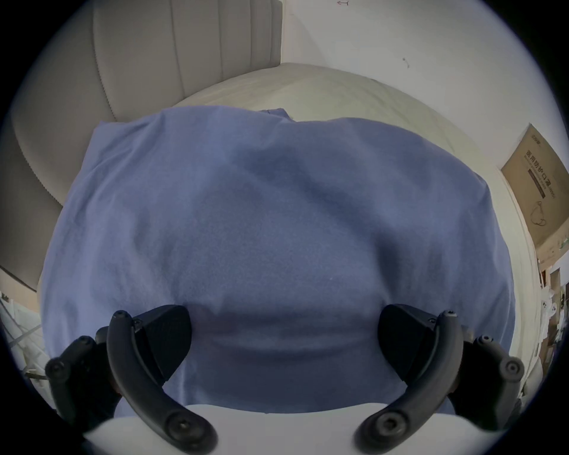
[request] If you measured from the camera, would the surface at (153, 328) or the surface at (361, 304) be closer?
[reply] surface at (153, 328)
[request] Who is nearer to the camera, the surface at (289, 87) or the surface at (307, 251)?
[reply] surface at (307, 251)
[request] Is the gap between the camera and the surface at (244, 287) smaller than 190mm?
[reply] yes
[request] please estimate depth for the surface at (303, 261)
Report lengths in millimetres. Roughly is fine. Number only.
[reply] 91
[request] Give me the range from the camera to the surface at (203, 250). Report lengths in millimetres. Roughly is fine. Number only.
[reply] 95
